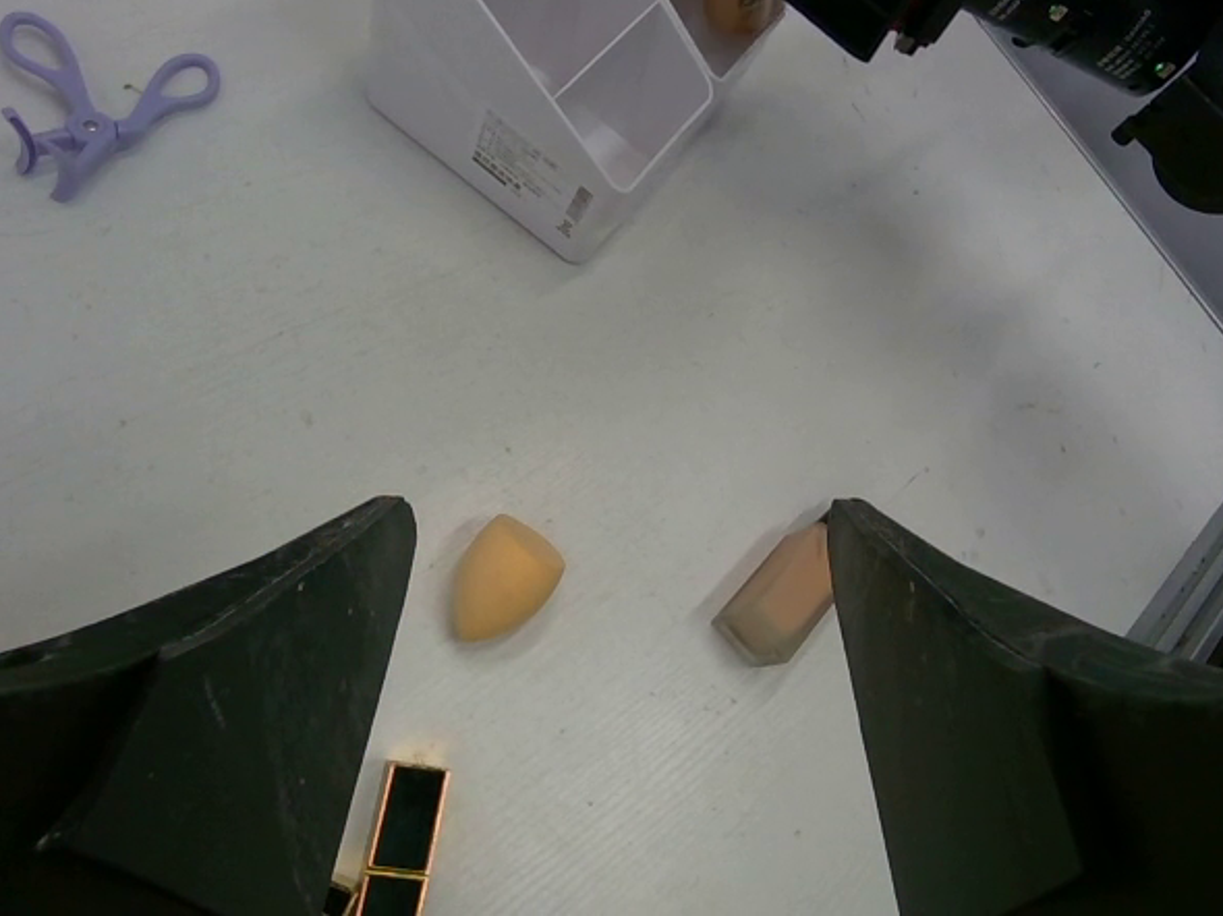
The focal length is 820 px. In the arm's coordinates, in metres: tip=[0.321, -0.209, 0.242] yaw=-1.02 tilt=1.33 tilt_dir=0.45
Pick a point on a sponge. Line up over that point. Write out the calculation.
Sponge: at (510, 568)
Spot straight below the gripper: (434, 671)
Offset right in the image ≈ 0.022 m
Offset up in the image ≈ 0.038 m
Image right, in the arm's axes = (cos(yaw), sin(yaw)) = (cos(-1.02), sin(-1.02)) = (0.523, -0.852)
Image up, in the arm's axes = (-sin(yaw), cos(yaw)) = (0.852, 0.523)
Move = offset right × image right + offset up × image up = 0.022 × (0.523, -0.852) + 0.038 × (0.852, 0.523) = (0.044, 0.001) m
Target = tip + move = (0.321, -0.209) + (0.044, 0.001) = (0.365, -0.208) m
Distance to move = √(0.044² + 0.001²) = 0.044 m
Lined up to begin with (within 0.02 m)? 0.044 ≥ 0.02, so no
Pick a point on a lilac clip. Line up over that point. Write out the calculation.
Lilac clip: at (88, 137)
Spot straight below the gripper: (434, 671)
Offset right in the image ≈ -0.175 m
Offset up in the image ≈ 0.214 m
Image right, in the arm's axes = (cos(yaw), sin(yaw)) = (cos(-1.02), sin(-1.02)) = (0.523, -0.852)
Image up, in the arm's axes = (-sin(yaw), cos(yaw)) = (0.852, 0.523)
Move = offset right × image right + offset up × image up = -0.175 × (0.523, -0.852) + 0.214 × (0.852, 0.523) = (0.091, 0.261) m
Target = tip + move = (0.321, -0.209) + (0.091, 0.261) = (0.412, 0.052) m
Distance to move = √(0.091² + 0.261²) = 0.276 m
Lined up to begin with (within 0.02 m)? 0.276 ≥ 0.02, so no
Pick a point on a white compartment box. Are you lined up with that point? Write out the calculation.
White compartment box: at (548, 54)
Spot straight below the gripper: (434, 671)
Offset right in the image ≈ 0.022 m
Offset up in the image ≈ 0.324 m
Image right, in the arm's axes = (cos(yaw), sin(yaw)) = (cos(-1.02), sin(-1.02)) = (0.523, -0.852)
Image up, in the arm's axes = (-sin(yaw), cos(yaw)) = (0.852, 0.523)
Move = offset right × image right + offset up × image up = 0.022 × (0.523, -0.852) + 0.324 × (0.852, 0.523) = (0.288, 0.151) m
Target = tip + move = (0.321, -0.209) + (0.288, 0.151) = (0.609, -0.058) m
Distance to move = √(0.288² + 0.151²) = 0.325 m
Lined up (within 0.02 m)? 0.325 ≥ 0.02, so no
